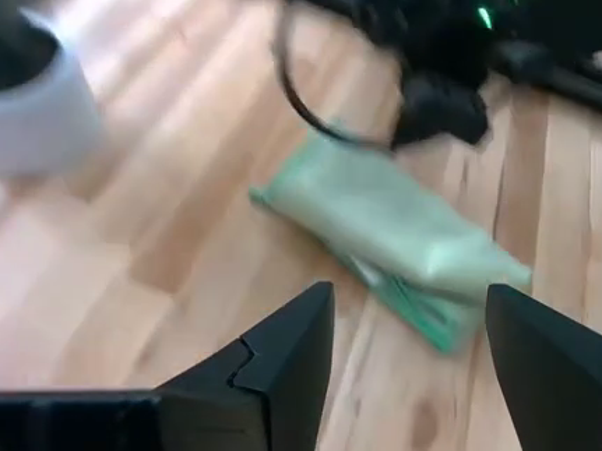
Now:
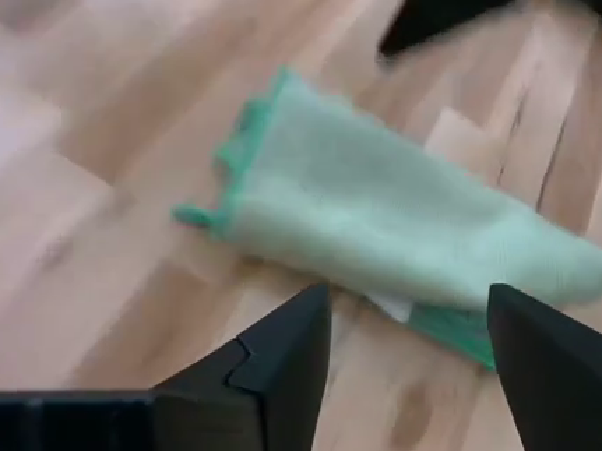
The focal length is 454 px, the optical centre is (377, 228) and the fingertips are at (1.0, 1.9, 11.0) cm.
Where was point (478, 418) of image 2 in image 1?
[473, 421]
